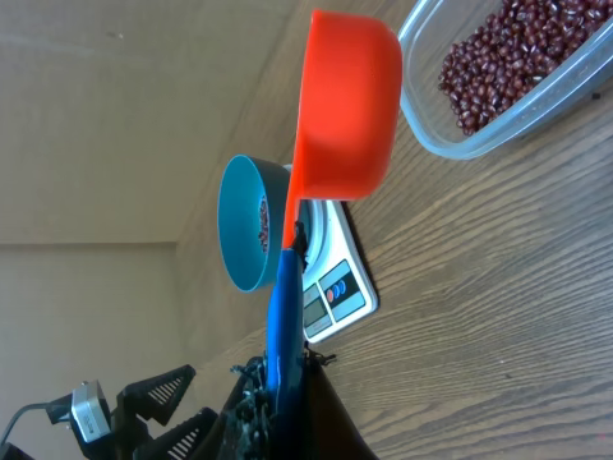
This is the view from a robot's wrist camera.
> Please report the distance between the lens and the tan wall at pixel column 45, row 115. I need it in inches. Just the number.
25.8
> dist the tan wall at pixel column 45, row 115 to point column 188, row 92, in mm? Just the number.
232
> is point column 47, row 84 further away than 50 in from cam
no
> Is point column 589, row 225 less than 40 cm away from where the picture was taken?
yes
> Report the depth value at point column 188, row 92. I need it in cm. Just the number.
68.4
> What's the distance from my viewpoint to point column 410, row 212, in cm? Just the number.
40.1
